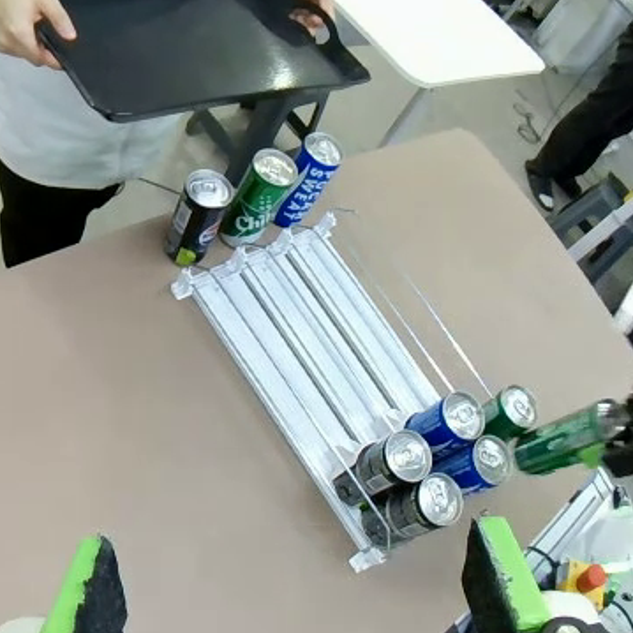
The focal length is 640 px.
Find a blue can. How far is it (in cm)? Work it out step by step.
Position in the image: (450, 425)
Opposite edges: (436, 403), (461, 446)
Size in pixels = √((461 − 436)² + (446 − 403)²) = 50 px
Physical size ≈ 5.0 cm
Distance = focal length × physical size / size in pixels = 640 × 5.0 / 50 = 64.0 cm
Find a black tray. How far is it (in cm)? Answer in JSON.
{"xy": [171, 39], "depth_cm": 61.9}
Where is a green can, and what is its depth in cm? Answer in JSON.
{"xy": [572, 439], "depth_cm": 56.1}
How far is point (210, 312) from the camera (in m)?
0.72
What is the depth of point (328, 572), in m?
0.65
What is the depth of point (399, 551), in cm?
68.6
